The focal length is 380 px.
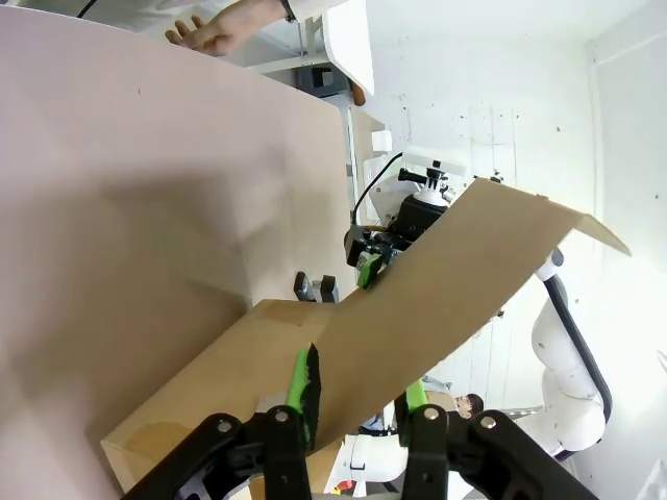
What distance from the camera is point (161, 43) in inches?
9.47

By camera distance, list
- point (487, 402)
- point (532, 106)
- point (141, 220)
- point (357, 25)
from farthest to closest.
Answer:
1. point (487, 402)
2. point (532, 106)
3. point (357, 25)
4. point (141, 220)

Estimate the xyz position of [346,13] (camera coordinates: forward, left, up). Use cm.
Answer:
(85.6, -3.5, 64.2)

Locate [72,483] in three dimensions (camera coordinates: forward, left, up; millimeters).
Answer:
(154, 154, -134)

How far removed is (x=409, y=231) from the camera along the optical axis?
40.8 centimetres

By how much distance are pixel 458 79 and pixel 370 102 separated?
73.0 centimetres

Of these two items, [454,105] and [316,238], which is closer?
[316,238]

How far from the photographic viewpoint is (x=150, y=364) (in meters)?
0.240

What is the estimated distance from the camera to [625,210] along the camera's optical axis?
2.217 meters

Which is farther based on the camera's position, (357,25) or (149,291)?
(357,25)

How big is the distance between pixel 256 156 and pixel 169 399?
0.276 metres

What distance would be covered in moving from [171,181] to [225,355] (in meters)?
0.141

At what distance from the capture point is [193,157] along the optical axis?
0.295 meters

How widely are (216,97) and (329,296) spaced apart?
29.6 cm

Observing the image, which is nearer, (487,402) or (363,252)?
(363,252)

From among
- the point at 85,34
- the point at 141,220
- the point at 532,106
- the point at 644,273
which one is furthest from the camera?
the point at 532,106

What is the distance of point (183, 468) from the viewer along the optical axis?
0.089 m

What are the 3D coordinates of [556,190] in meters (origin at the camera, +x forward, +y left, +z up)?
(2.730, -1.847, 0.546)

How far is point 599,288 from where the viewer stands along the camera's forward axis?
2.758 m

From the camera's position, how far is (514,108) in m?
2.604

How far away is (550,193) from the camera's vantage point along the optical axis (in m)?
2.749

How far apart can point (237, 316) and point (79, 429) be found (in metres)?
0.205

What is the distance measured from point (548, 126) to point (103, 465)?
10.732 ft
